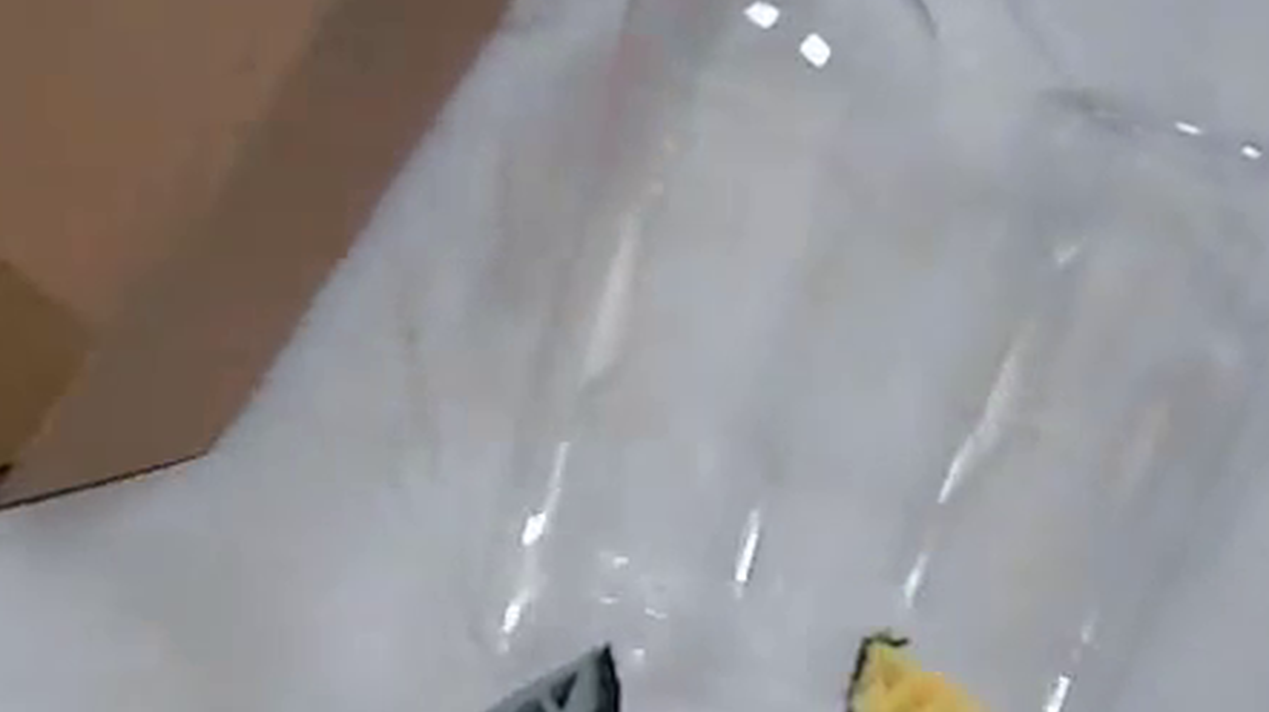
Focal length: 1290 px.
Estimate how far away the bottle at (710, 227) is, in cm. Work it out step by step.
Physical size ~ 5.1 cm
Edges: (579, 202), (912, 267)
Apparent size = sqrt((912 - 579)**2 + (267 - 202)**2) = 339 px
Depth = focal length * physical size / apparent size = 1290 * 5.1 / 339 = 19.4 cm
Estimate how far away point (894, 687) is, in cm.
12.5
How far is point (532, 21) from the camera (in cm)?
19.3
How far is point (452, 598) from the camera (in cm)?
20.5
